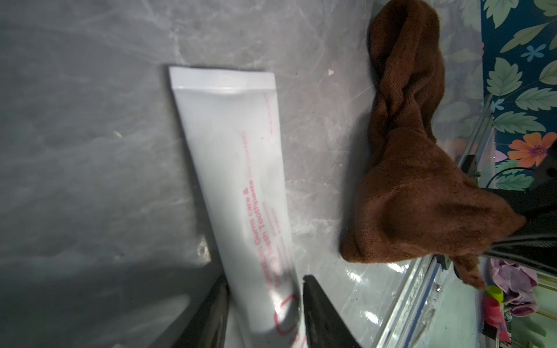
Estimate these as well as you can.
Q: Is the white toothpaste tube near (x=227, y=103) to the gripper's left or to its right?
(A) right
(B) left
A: (B)
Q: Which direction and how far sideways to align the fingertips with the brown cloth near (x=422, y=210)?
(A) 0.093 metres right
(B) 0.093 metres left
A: (A)
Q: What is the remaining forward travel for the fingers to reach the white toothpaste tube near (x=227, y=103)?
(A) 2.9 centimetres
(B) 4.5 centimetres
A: (A)
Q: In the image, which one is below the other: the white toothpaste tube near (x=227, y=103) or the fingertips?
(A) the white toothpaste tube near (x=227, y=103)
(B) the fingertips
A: (B)
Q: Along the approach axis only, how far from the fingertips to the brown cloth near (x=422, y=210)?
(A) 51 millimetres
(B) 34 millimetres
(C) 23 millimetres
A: (B)
